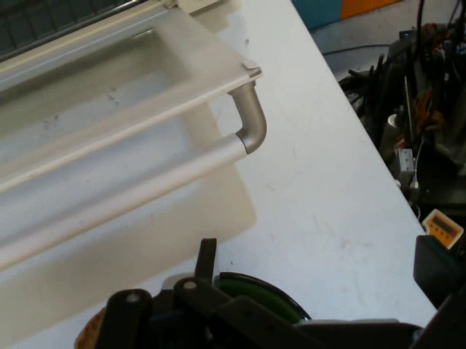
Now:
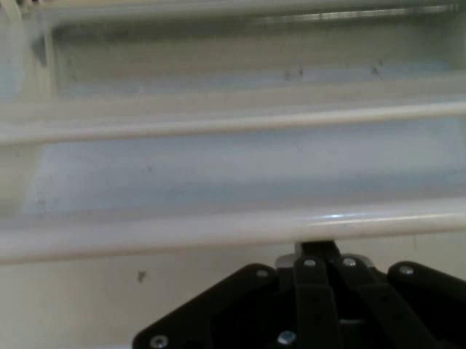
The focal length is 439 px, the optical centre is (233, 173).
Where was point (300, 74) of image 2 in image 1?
[56, 119]
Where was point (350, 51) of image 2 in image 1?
[91, 88]
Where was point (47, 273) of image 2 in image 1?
out of view
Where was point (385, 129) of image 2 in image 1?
[126, 141]
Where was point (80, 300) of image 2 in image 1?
out of view
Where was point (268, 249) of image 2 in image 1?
[58, 263]
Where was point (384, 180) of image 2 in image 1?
[129, 181]
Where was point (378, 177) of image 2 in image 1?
[125, 180]
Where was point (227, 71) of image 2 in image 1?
[0, 136]
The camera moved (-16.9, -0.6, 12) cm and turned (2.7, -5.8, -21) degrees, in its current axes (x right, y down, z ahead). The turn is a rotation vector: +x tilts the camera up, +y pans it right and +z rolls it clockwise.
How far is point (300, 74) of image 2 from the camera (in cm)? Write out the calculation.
Same point in image 1: (56, 119)
Lens distortion: small
Corrected for the turn = (56, 119) rotated by (-2.7, 5.8, 21) degrees = (132, 91)
Shift in x = 132 - 300 = -168 px
Pixels from centre = 132 - 233 = -101 px
Depth = (focal length × move right - pixels from centre × move ahead) / shift = (439 × (-16.9) - (-101) × 12) / (-168) = (-7419.1 - (-1212)) / (-168) = -6207.1 / (-168) = 36.9 cm
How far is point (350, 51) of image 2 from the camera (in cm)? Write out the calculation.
Same point in image 1: (91, 88)
Lens distortion: small
Corrected for the turn = (91, 88) rotated by (-2.7, 5.8, 21) degrees = (173, 75)
Shift in x = 173 - 350 = -177 px
Pixels from centre = 173 - 233 = -60 px
Depth = (focal length × move right - pixels from centre × move ahead) / shift = (439 × (-16.9) - (-60) × 12) / (-177) = (-7419.1 - (-720)) / (-177) = -6699.1 / (-177) = 37.8 cm
